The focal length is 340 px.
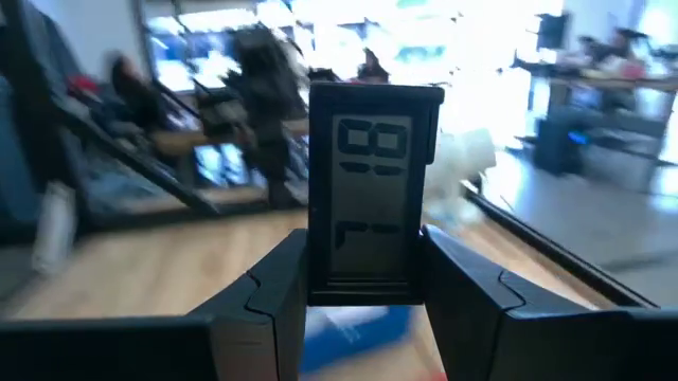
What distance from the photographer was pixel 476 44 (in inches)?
147.95

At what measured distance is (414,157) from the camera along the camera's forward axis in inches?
3.76

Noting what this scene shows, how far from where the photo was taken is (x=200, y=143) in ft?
5.29

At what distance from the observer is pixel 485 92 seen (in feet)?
12.86

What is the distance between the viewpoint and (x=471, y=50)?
3789 millimetres

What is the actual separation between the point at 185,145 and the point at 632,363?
173.4cm

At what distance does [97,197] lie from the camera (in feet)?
2.13

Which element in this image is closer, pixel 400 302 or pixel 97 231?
pixel 400 302

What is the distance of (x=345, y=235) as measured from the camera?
9.9cm

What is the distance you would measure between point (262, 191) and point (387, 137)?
2.310 ft

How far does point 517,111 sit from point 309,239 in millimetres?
4283

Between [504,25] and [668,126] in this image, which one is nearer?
[668,126]

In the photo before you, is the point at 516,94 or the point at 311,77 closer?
the point at 311,77

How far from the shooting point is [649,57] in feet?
10.01

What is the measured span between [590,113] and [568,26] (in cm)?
110.3

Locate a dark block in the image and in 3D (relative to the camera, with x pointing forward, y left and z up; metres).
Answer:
(370, 201), at (0.097, -0.009, -0.004)

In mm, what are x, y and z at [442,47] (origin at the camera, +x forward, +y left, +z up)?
(3834, -1175, 1566)

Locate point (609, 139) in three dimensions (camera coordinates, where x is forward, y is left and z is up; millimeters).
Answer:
(3030, -2423, 427)
